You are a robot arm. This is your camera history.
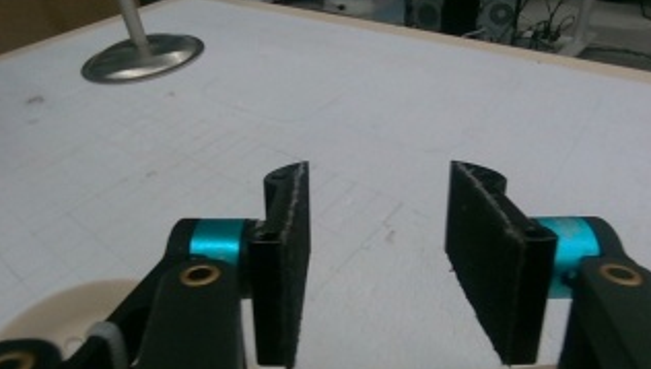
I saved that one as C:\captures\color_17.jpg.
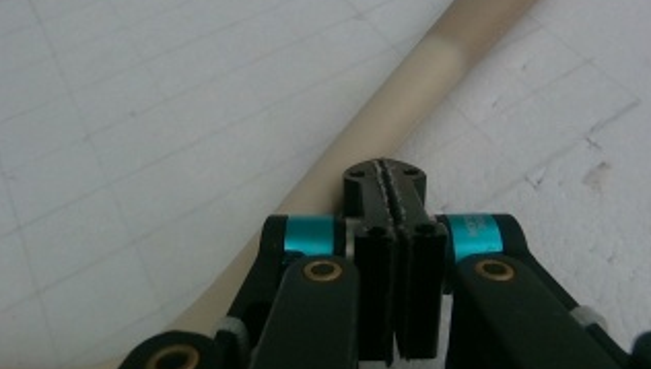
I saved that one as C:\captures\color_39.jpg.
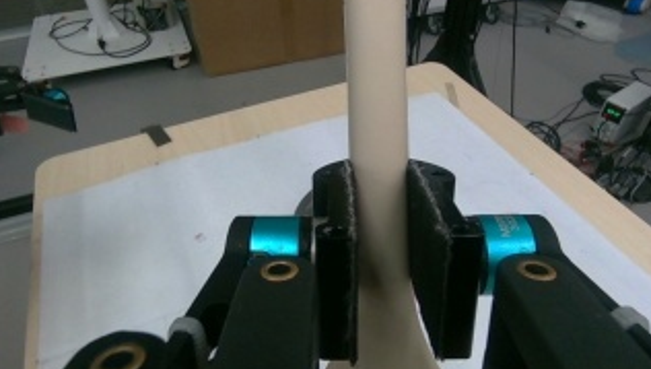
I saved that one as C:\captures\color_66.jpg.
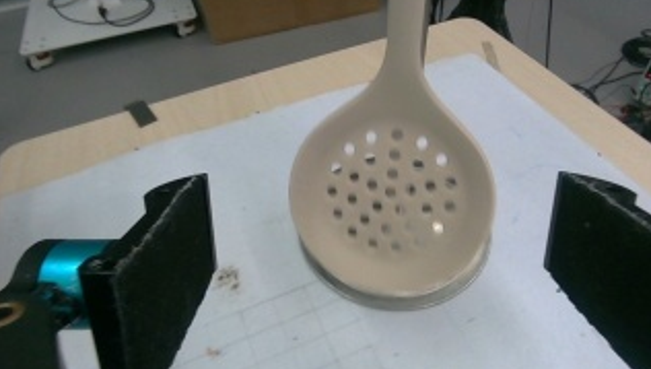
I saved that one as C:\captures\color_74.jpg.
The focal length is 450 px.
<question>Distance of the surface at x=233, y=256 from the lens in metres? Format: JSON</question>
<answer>{"value_m": 0.345}</answer>
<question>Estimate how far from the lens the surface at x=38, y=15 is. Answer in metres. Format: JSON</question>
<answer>{"value_m": 1.900}</answer>
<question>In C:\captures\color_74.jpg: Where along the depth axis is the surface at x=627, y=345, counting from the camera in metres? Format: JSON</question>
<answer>{"value_m": 0.077}</answer>
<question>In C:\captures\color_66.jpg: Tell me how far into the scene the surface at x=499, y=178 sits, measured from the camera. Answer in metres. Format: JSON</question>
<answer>{"value_m": 0.496}</answer>
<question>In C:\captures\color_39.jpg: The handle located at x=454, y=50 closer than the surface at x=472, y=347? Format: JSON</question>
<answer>{"value": false}</answer>
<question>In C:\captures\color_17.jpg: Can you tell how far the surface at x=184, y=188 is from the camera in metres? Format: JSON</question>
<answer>{"value_m": 0.338}</answer>
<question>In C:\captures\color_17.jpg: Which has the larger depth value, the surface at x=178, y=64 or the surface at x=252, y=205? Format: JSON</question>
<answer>{"value": "surface at x=178, y=64"}</answer>
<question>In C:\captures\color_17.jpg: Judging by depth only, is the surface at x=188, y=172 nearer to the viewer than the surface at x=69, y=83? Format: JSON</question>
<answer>{"value": true}</answer>
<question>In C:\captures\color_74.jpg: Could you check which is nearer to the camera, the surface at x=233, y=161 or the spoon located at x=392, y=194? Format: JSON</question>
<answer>{"value": "spoon located at x=392, y=194"}</answer>
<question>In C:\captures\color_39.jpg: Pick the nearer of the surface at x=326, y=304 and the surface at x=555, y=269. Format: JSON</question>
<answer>{"value": "surface at x=326, y=304"}</answer>
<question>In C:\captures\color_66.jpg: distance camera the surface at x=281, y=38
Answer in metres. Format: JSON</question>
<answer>{"value_m": 1.942}</answer>
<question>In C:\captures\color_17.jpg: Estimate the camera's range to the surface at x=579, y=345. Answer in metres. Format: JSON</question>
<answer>{"value_m": 0.066}</answer>
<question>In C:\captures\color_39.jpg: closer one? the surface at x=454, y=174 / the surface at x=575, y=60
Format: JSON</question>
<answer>{"value": "surface at x=454, y=174"}</answer>
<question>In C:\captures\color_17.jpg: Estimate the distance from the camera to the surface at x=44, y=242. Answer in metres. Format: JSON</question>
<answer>{"value_m": 0.305}</answer>
